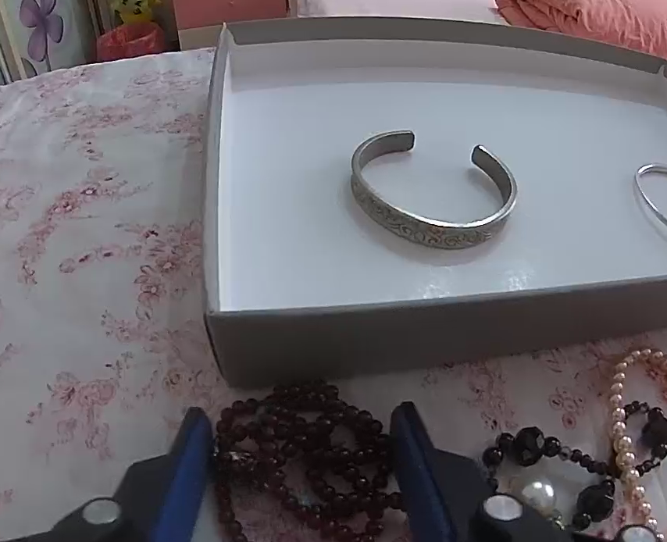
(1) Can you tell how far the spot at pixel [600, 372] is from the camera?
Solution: Roughly 13.7 cm from the viewpoint.
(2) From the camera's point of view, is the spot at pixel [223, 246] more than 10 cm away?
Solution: yes
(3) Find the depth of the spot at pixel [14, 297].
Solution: Maybe 15.0 cm.
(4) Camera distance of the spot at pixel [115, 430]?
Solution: Roughly 12.0 cm from the viewpoint.
